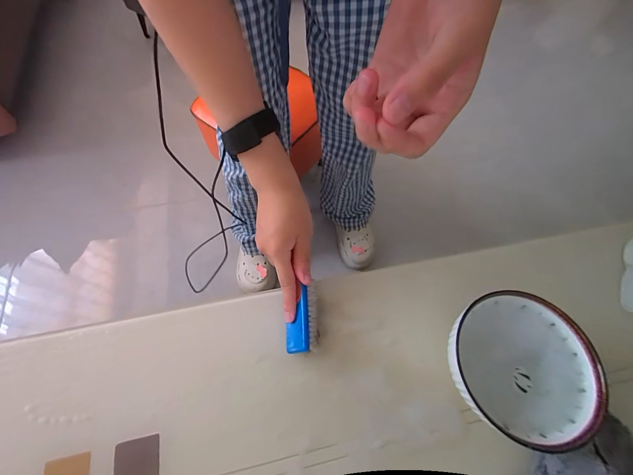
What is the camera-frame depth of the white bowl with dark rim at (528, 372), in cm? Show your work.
Opposite edges: (530, 293), (530, 449)
Actual span across the line of sight ≈ 15.0 cm
Span in the image = 449 - 293 = 156 px
Focal length ≈ 290 px
Distance = focal length × actual span / span in the image = 290 × 15.0 / 156 = 27.9 cm
